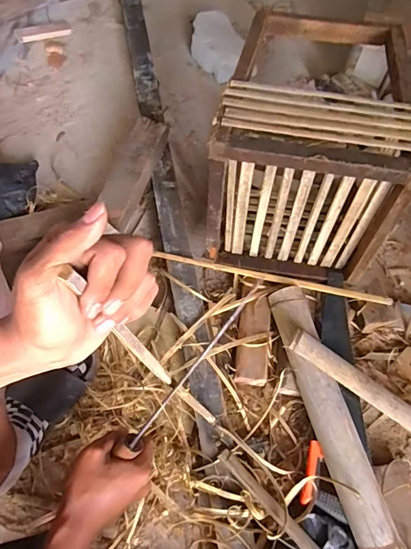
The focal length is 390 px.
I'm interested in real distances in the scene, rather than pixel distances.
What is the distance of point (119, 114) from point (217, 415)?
77.9 cm

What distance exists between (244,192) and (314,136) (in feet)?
0.459

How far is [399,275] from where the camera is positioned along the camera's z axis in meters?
0.841

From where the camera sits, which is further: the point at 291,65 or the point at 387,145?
the point at 291,65

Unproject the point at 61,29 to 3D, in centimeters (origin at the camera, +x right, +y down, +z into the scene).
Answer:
(-41.5, -70.1, 118.7)

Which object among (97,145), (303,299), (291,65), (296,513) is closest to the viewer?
(296,513)

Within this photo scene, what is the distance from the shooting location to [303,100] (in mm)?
586

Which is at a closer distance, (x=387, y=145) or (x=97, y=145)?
(x=387, y=145)

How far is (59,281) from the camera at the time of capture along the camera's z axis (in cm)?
23.9

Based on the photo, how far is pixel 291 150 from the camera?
54.2cm

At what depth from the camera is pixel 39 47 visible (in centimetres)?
115.0

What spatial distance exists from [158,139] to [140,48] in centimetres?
34.8

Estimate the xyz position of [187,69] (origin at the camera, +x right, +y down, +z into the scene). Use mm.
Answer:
(-49, -562, 1129)

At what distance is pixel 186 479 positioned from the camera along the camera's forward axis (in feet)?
1.945

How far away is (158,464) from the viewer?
649 millimetres

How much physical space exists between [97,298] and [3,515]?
0.595m

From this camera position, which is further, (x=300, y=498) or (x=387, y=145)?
(x=300, y=498)

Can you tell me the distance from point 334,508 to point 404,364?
296mm

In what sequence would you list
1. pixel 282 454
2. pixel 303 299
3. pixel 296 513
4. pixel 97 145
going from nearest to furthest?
pixel 296 513 < pixel 282 454 < pixel 303 299 < pixel 97 145

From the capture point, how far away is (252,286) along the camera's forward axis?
784 mm

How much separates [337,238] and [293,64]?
795 millimetres

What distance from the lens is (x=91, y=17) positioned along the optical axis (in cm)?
122.2

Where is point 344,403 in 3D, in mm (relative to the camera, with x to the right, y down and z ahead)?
(234, 218, 648)
